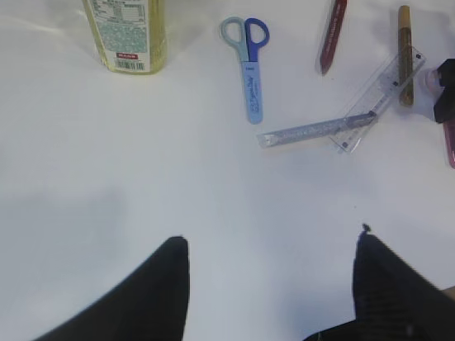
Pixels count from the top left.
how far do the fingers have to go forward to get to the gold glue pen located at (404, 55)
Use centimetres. Approx. 37.9 centimetres.
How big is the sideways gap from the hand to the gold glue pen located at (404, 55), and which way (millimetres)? Right 155 millimetres.
